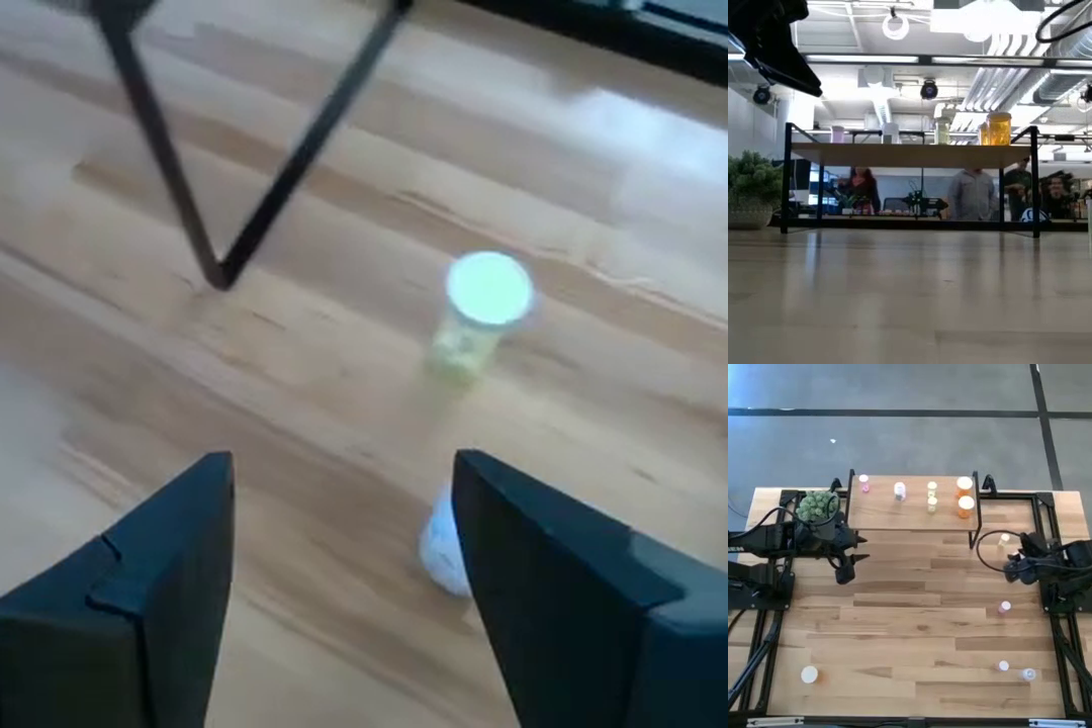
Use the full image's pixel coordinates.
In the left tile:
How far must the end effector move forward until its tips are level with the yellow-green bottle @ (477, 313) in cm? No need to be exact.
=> About 11 cm.
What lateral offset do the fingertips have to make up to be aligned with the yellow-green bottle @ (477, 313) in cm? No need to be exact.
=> Right: 5 cm.
